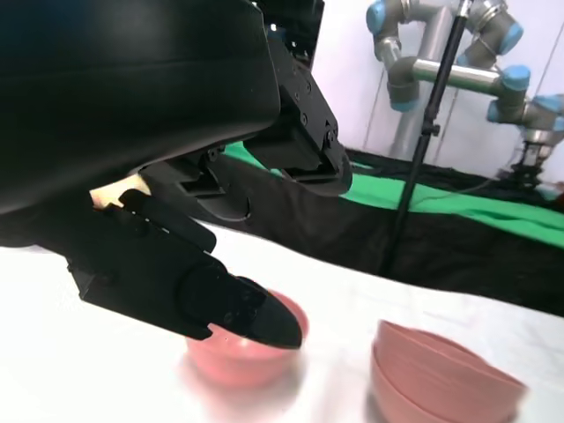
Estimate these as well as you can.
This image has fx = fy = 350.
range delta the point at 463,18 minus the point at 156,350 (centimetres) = 38.8
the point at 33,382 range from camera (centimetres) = 26.9
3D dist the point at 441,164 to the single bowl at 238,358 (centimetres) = 171.1
